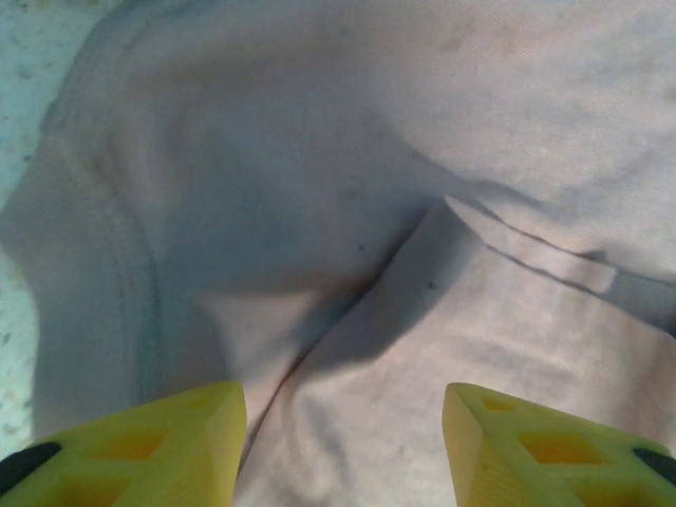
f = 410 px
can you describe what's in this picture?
a close-up of a crumpled, dull pinkish-grey piece of fabric on a pale speckled surface, with two gripper fingertips at the bottom.
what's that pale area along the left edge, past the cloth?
it's the speckled surface the cloth is lying on.
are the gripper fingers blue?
no, they're yellow
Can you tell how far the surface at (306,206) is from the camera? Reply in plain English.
I'd estimate 4.5 in.
